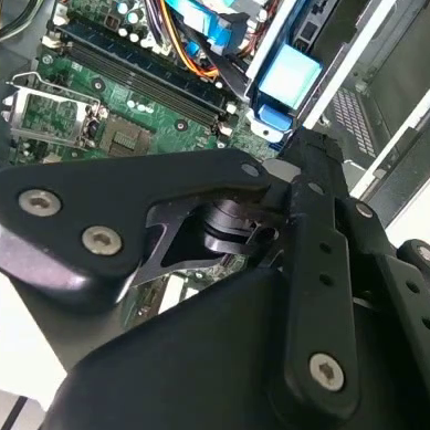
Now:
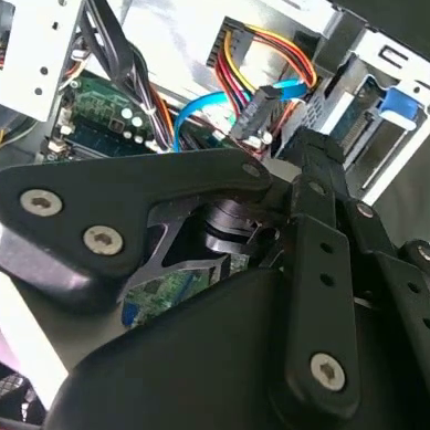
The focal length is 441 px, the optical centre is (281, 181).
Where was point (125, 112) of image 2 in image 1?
[121, 7]
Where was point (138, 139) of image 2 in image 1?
[134, 38]
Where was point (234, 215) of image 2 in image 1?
moved
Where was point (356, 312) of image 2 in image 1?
on the gripper
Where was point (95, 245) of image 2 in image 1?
on the gripper
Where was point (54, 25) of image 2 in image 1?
out of view
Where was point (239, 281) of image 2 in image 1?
on the gripper
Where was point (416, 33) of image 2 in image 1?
out of view
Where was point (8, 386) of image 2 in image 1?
out of view
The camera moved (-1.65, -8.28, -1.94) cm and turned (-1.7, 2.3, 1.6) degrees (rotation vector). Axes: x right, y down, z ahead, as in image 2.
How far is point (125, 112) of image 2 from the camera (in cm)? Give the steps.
In image 1: (121, 7)
Lens distortion: small
Corrected for the turn = (121, 7) rotated by (1.7, -2.3, -1.6) degrees = (93, -6)
Shift in y = -6 - 112 = -118 px
Pixels from centre = -6 - 181 = -187 px
Depth = (focal length * move down - pixels from centre * move ahead) / shift = (441 * (-8.28) - (-187) * (-1.94)) / (-118) = (-3651.48 - 362.78) / (-118) = -4014.26 / (-118) = 34.0 cm
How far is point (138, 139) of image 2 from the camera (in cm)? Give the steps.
In image 1: (134, 38)
Lens distortion: small
Corrected for the turn = (134, 38) rotated by (1.7, -2.3, -1.6) degrees = (108, 26)
Shift in y = 26 - 139 = -113 px
Pixels from centre = 26 - 181 = -155 px
Depth = (focal length * move down - pixels from centre * move ahead) / shift = (441 * (-8.28) - (-155) * (-1.94)) / (-113) = (-3651.48 - 300.7) / (-113) = -3952.18 / (-113) = 35.0 cm
